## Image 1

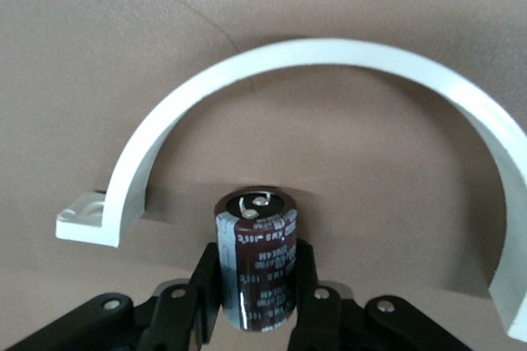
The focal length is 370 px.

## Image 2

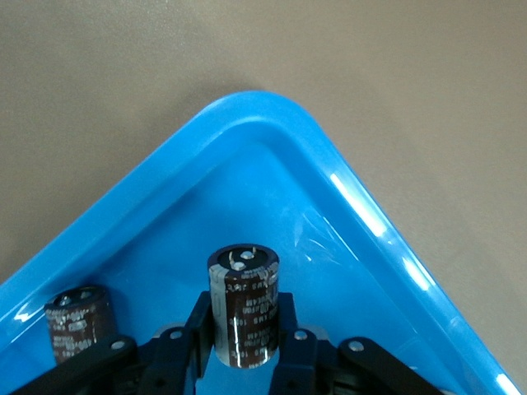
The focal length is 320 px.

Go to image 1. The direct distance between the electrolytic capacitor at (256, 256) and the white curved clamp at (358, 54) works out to 0.076 m.
